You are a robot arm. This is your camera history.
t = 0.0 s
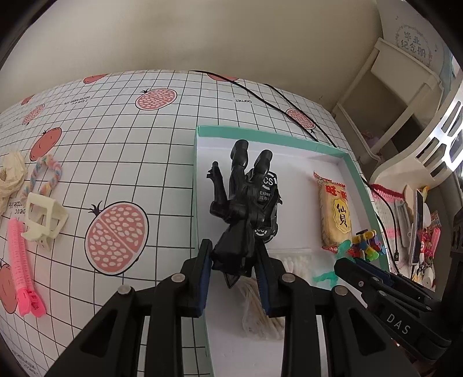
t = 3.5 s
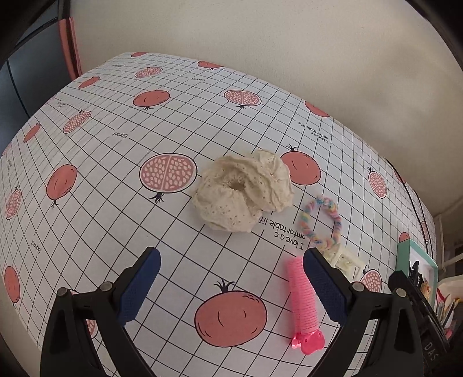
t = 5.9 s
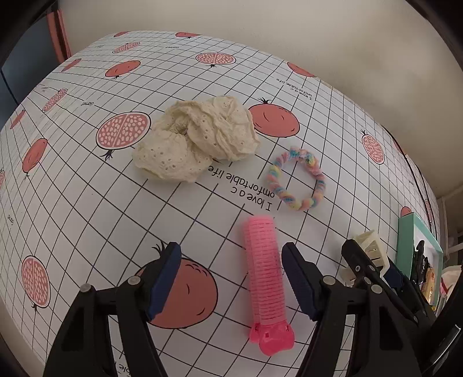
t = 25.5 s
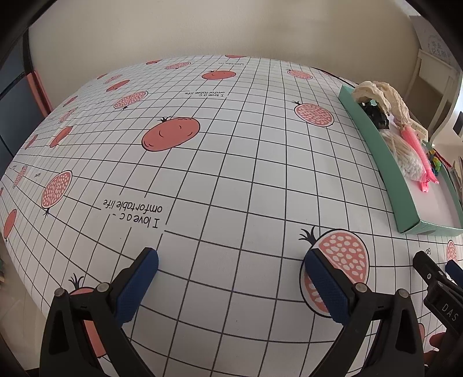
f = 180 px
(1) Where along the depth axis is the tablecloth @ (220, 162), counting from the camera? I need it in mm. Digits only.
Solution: 162
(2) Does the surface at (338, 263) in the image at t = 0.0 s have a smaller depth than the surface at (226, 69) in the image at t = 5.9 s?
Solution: yes
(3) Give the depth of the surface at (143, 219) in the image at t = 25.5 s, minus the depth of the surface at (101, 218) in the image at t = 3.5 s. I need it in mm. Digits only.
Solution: -36
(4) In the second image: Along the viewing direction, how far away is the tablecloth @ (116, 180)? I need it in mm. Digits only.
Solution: 190
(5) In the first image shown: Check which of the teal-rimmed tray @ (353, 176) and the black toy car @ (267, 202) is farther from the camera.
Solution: teal-rimmed tray
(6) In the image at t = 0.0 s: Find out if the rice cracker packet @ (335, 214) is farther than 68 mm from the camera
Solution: yes
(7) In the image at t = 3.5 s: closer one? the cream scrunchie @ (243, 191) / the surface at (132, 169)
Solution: cream scrunchie @ (243, 191)
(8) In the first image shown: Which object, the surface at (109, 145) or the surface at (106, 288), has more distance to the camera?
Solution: surface at (109, 145)
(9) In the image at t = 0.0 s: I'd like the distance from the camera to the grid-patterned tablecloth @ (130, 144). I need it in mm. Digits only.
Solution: 179
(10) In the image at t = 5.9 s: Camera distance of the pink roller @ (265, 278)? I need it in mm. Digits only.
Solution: 111
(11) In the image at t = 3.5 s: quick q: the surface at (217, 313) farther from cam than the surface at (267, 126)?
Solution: no
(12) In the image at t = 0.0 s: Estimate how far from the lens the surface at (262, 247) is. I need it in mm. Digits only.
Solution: 104
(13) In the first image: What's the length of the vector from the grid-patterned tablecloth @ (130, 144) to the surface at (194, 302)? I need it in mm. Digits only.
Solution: 187
